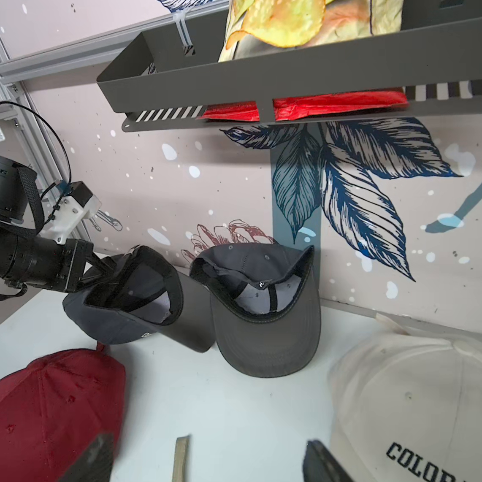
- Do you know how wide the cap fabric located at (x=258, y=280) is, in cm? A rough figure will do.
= 16
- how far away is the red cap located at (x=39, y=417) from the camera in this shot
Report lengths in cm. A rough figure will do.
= 32
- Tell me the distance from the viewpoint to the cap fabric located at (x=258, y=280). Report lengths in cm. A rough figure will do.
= 49
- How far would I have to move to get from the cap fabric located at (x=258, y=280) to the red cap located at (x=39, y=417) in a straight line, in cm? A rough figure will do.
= 34
